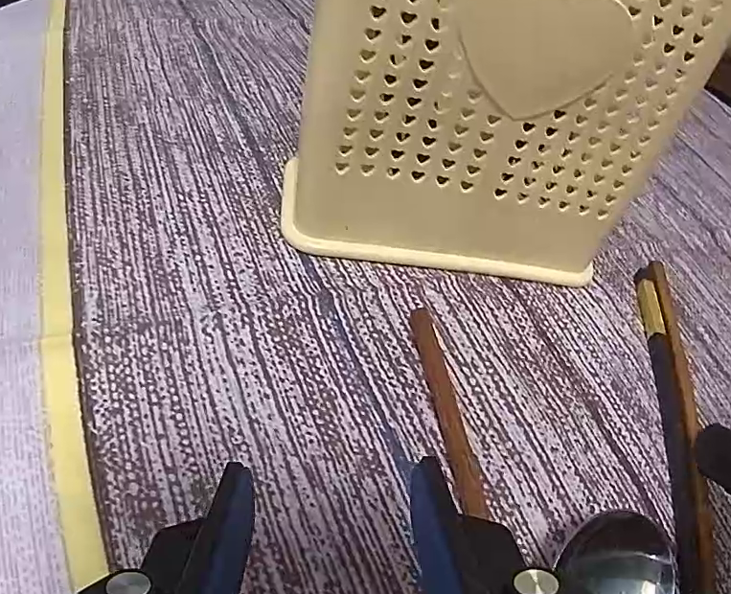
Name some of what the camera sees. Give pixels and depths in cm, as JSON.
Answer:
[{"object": "metal spoon", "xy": [623, 568], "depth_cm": 12.9}, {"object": "cream perforated utensil holder", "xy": [513, 65], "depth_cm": 16.3}, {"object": "brown chopstick", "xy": [445, 400], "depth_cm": 18.0}]

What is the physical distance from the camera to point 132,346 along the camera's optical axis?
0.17m

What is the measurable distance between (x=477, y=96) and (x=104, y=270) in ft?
0.45

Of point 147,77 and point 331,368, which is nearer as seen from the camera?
point 331,368

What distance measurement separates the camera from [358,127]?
0.595 feet

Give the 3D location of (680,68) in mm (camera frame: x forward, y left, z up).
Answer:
(164, -104, 76)

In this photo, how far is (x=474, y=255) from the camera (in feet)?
0.74

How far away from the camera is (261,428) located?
0.535ft

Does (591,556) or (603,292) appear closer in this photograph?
(591,556)

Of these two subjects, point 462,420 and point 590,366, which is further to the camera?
point 590,366

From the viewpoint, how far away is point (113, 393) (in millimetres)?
160

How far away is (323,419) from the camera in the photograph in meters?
0.17

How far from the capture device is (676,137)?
395 mm

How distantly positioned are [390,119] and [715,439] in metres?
0.15

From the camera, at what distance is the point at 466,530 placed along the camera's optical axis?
9.1cm

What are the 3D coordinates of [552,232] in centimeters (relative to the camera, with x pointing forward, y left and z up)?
(21.9, -7.2, 2.5)

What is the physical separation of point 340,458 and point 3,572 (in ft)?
0.32

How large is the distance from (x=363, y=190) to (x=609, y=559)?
140 mm
